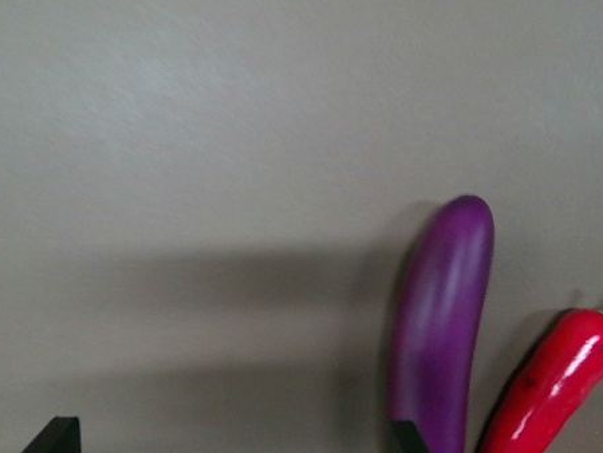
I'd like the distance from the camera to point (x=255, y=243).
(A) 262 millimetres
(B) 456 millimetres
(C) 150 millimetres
A

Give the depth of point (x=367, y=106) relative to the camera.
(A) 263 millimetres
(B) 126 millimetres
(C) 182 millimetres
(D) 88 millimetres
A

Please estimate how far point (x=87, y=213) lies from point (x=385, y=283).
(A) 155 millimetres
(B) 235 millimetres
A

